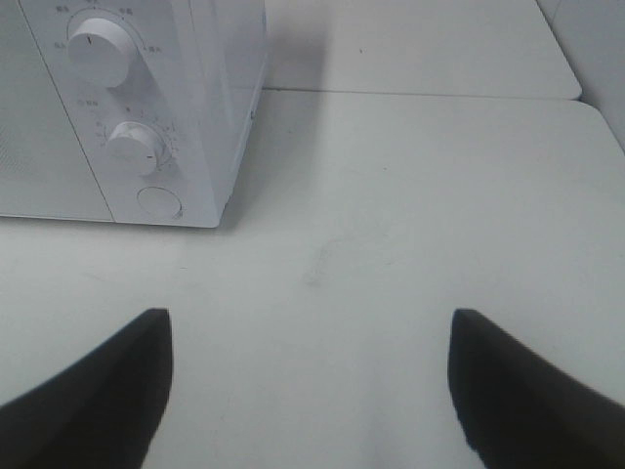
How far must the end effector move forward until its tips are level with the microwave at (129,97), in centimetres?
24.0 centimetres
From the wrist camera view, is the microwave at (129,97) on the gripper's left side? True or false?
true
